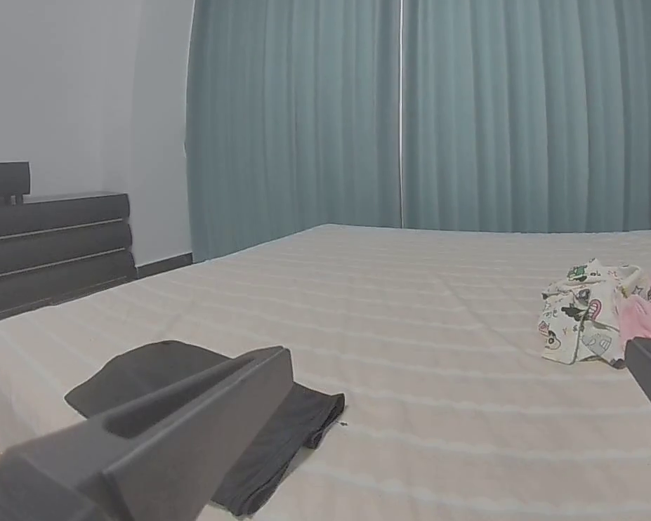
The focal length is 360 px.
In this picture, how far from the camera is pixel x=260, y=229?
~2.51 m
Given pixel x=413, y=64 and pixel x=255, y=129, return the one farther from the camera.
Pixel x=255, y=129
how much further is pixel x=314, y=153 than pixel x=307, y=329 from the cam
~1.45 m
